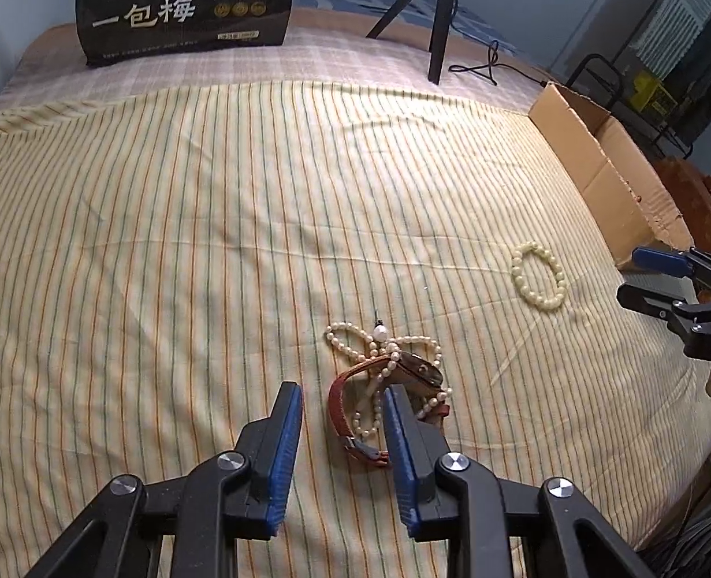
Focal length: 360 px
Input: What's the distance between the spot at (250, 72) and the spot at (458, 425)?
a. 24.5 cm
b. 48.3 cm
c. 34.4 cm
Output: c. 34.4 cm
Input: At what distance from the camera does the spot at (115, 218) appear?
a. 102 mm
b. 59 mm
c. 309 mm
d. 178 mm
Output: d. 178 mm
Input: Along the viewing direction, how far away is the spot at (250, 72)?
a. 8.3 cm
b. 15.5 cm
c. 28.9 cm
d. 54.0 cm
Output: c. 28.9 cm
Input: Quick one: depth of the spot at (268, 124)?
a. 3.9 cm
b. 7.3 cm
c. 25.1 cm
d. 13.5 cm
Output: c. 25.1 cm
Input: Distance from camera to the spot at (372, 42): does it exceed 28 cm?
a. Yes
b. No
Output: a. Yes
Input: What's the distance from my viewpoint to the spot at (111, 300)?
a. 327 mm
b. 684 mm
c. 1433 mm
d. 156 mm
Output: d. 156 mm
